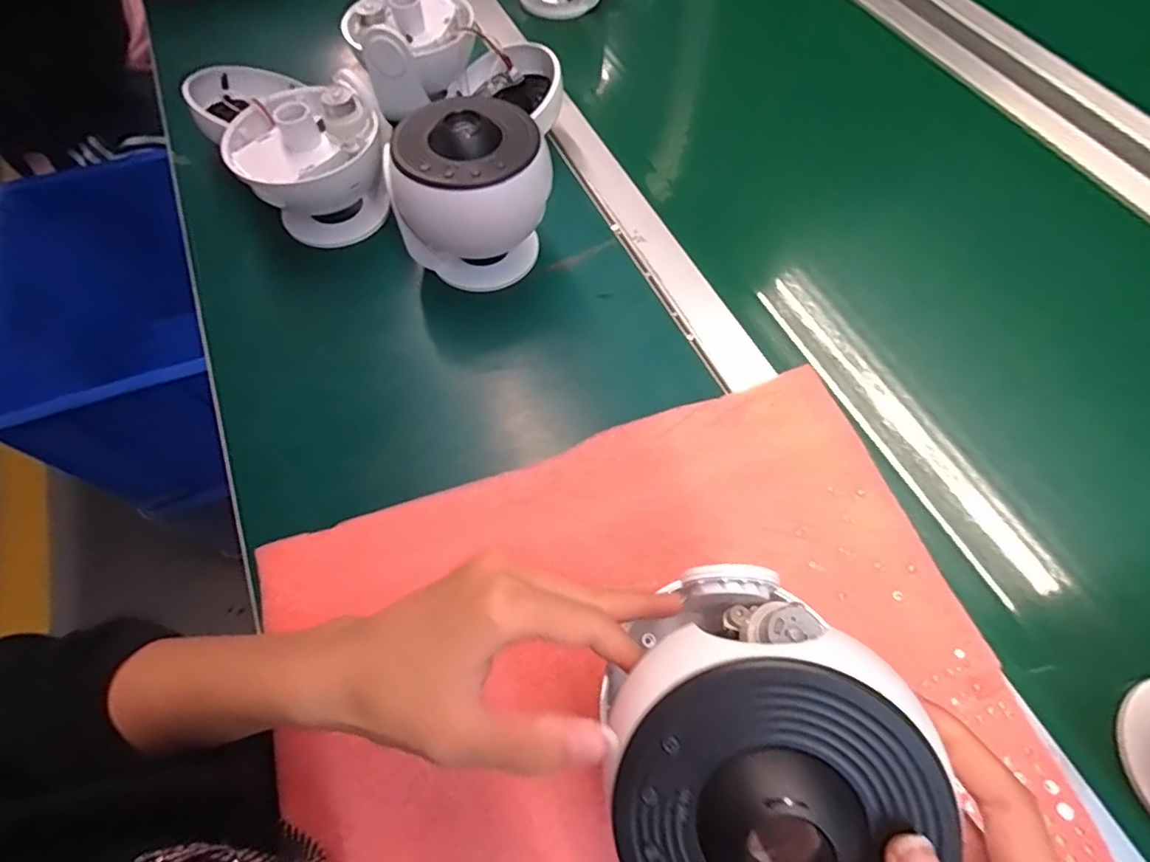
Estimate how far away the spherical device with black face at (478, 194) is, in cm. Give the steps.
Endpoints: (472, 95), (472, 292)
Physical size ≈ 15.4 cm
Size in pixels = 292 - 95 = 197 px
Focal length ≈ 560 px
Depth = focal length × physical size / size in pixels = 560 × 15.4 / 197 = 43.8 cm
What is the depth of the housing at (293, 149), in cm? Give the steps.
Endpoints: (339, 71), (337, 248)
Physical size ≈ 14.9 cm
Size in pixels = √((339 - 337)² + (248 - 71)²) = 177 px
Depth = focal length × physical size / size in pixels = 560 × 14.9 / 177 = 47.1 cm
